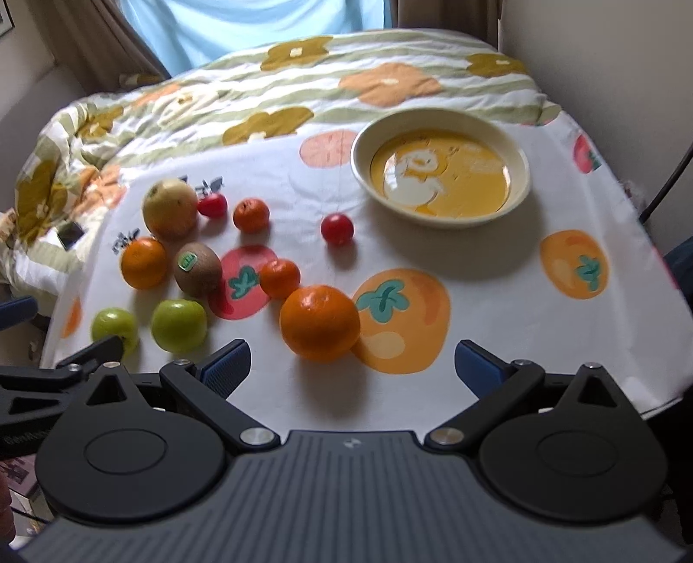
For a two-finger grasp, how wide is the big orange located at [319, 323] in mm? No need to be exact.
60 mm
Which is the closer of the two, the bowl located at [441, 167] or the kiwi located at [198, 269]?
the kiwi
